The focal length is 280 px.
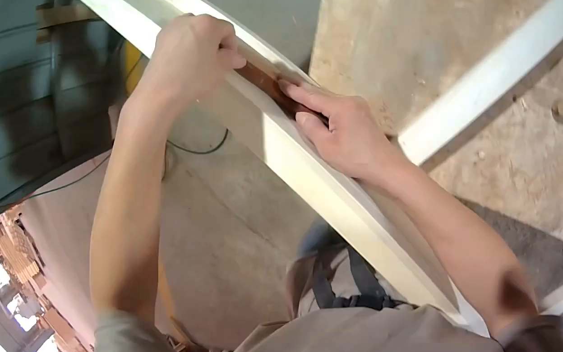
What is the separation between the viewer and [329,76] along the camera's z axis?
37.8 centimetres

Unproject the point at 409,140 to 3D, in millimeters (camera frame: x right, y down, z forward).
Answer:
(165, -51, 335)

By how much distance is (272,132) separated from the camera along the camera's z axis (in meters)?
0.291

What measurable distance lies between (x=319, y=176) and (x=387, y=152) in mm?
75

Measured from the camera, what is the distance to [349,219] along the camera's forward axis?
0.295 metres

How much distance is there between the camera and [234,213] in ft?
5.741

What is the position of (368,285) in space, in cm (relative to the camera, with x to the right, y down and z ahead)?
(12.7, 15.9, 37.1)

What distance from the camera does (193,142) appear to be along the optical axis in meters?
1.588

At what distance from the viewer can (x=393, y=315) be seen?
0.257 meters

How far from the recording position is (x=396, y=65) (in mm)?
338

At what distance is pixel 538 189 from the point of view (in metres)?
0.300

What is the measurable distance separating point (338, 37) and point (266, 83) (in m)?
0.136

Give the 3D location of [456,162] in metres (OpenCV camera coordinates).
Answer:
(0.255, -0.028, 0.350)

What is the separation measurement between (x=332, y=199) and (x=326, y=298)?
0.621 feet

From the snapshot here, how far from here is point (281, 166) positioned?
30.0cm
